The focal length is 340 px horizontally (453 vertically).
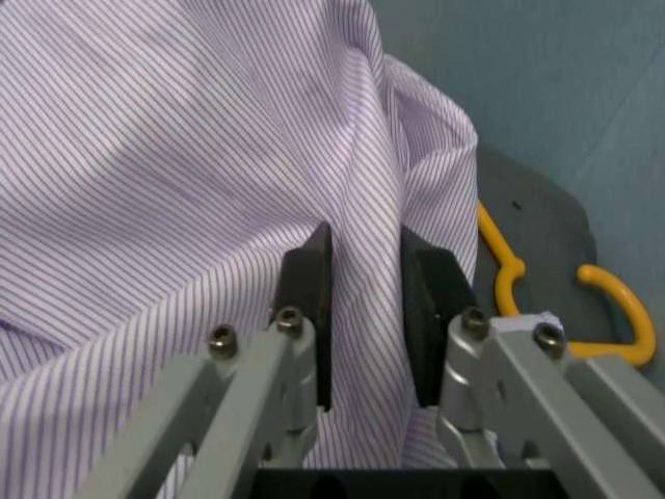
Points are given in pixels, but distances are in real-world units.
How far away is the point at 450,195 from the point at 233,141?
4.33 inches

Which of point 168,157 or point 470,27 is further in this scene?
point 470,27

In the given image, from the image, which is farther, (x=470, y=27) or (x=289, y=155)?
(x=470, y=27)

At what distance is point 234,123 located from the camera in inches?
6.04

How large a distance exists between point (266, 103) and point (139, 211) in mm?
67

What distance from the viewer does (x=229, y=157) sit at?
0.153 m

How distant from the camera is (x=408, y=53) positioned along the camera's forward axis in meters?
0.348

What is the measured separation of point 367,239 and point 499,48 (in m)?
0.278

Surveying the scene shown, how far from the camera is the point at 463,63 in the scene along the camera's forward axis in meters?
0.338

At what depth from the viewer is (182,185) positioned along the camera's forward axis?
151 mm

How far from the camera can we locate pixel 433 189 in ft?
0.564

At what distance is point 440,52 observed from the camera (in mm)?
337

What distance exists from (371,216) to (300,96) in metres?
0.062

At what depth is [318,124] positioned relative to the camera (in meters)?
0.166

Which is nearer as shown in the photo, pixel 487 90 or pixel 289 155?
pixel 289 155

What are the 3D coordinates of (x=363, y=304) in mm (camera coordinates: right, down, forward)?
(13, 15, 131)

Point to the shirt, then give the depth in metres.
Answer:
(188, 156), 0.150 metres

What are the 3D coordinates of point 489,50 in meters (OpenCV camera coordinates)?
(0.156, -0.147, 0.326)
